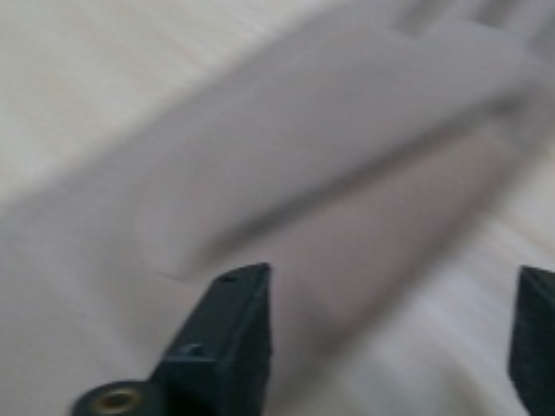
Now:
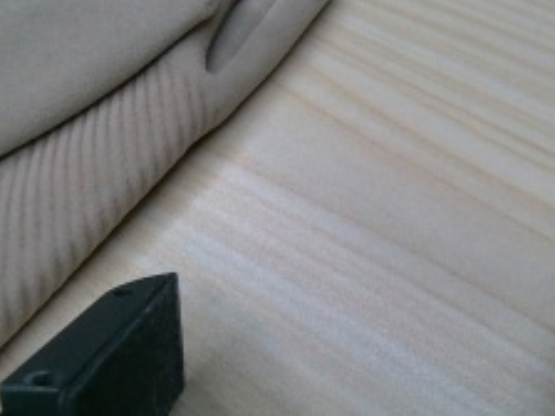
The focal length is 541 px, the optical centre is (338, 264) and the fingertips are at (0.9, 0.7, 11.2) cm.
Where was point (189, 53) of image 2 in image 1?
[486, 119]
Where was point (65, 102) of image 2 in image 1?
[386, 155]
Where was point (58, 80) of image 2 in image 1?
[382, 134]
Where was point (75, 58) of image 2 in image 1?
[397, 116]
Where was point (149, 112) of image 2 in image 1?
[451, 173]
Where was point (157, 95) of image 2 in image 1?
[460, 157]
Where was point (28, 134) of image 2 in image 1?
[353, 179]
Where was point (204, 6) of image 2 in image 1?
[512, 83]
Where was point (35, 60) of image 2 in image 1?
[365, 112]
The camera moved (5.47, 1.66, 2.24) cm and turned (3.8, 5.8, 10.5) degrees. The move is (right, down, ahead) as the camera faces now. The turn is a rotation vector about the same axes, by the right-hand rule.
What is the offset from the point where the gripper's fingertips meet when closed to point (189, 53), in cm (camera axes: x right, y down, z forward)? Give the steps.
In image 1: (486, 119)
Lens distortion: small
With the camera's turn undone = (486, 119) rotated by (-3.8, -5.8, -10.5) degrees = (402, 140)
Shift in x = 402 - 189 = 213 px
Pixels from centre = 402 - 338 = 64 px
Depth = (focal length * move right - pixels from centre * move ahead) / shift = (541 * 5.47 - 64 * 2.24) / 213 = (2959.27 - 143.36) / 213 = 2815.91 / 213 = 13.2 cm
Right of the camera = (x - centre x) * depth / focal length = (189 - 338) * 13.2 / 541 = -3.6 cm
Down from the camera = (y - centre y) * depth / focal length = (53 - 264) * 13.2 / 541 = -5.1 cm
Offset = (right, down, depth) - fingertips = (-3.6, -5.1, 13.2) - (0.9, 0.7, 11.2) = (-4.5, -5.8, 2.0) cm
Would closing now pinch that exact spot? no
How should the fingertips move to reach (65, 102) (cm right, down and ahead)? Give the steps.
In image 1: (386, 155)
Lens distortion: small
With the camera's turn undone = (386, 155) rotated by (-3.8, -5.8, -10.5) degrees = (314, 190)
Shift in x = 314 - 65 = 249 px
Pixels from centre = 314 - 338 = -24 px
Depth = (focal length * move right - pixels from centre * move ahead) / shift = (541 * 5.47 - (-24) * 2.24) / 249 = (2959.27 - (-53.76)) / 249 = 3013.03 / 249 = 12.1 cm
Right of the camera = (x - centre x) * depth / focal length = (65 - 338) * 12.1 / 541 = -6.1 cm
Down from the camera = (y - centre y) * depth / focal length = (102 - 264) * 12.1 / 541 = -3.6 cm
Offset = (right, down, depth) - fingertips = (-6.1, -3.6, 12.1) - (0.9, 0.7, 11.2) = (-7.0, -4.3, 0.9) cm
Would closing now pinch that exact spot? no
